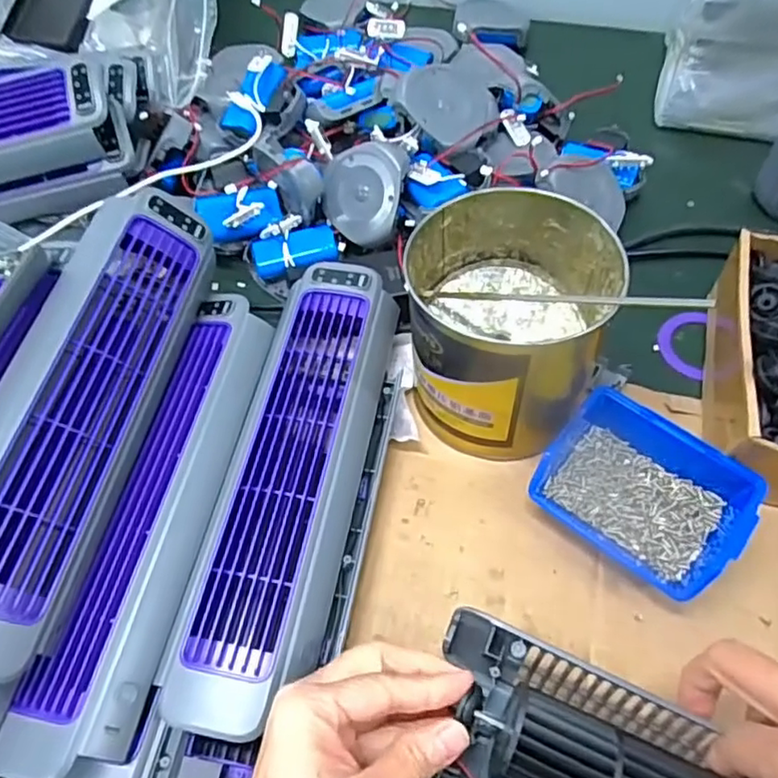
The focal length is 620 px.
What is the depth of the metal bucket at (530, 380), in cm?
39.9
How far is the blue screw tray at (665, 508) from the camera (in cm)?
38.0
